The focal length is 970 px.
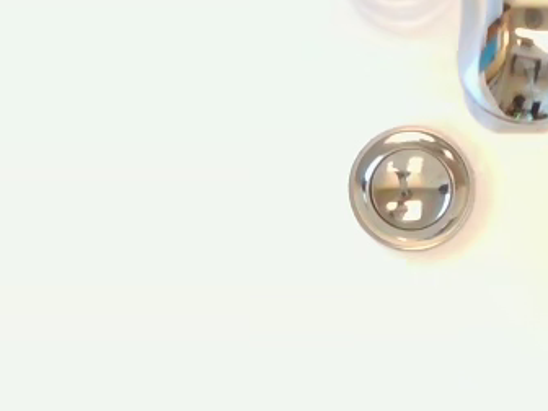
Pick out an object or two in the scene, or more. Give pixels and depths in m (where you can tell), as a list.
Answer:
- drain [411,188]: 0.465 m
- spout [522,15]

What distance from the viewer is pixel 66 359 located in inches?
18.01

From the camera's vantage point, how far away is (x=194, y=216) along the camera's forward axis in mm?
466

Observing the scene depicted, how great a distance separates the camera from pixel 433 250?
0.464 metres

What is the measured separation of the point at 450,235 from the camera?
46.3 cm

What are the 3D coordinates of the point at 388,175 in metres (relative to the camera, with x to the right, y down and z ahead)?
(0.055, -0.014, 0.465)

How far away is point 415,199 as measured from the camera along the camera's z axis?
0.464 m

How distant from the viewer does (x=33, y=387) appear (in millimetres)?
456

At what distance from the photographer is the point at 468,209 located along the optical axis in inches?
18.30

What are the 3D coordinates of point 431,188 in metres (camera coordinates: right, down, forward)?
(0.074, -0.008, 0.465)

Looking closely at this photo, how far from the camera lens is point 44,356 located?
458 mm
